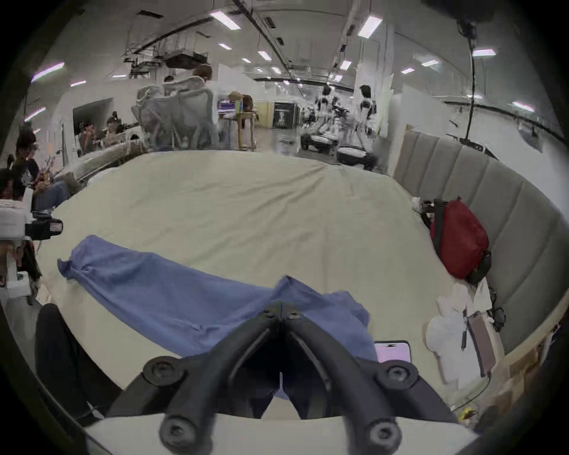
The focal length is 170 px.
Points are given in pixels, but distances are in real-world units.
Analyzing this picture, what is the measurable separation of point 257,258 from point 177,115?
130.9 cm

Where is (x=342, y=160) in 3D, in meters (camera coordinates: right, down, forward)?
(1.002, -1.156, 2.653)

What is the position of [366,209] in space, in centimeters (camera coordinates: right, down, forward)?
(27.5, -6.0, 52.2)

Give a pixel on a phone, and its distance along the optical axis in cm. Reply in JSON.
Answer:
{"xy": [392, 350], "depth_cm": 17.5}

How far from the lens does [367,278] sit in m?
0.298

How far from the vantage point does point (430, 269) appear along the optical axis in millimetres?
319

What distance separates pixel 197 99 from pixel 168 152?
18.11 inches

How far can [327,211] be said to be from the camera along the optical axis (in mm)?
482

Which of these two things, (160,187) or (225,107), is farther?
(225,107)

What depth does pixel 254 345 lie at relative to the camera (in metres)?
0.059

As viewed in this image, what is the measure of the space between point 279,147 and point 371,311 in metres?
3.899

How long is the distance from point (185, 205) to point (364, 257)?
0.496 meters

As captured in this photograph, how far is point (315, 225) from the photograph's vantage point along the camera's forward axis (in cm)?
41.9

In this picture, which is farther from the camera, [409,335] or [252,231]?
[252,231]

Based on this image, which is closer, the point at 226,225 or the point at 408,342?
the point at 408,342

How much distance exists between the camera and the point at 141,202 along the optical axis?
428mm

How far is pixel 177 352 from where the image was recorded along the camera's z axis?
0.155 meters

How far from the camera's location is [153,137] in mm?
1229

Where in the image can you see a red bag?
(460, 238)
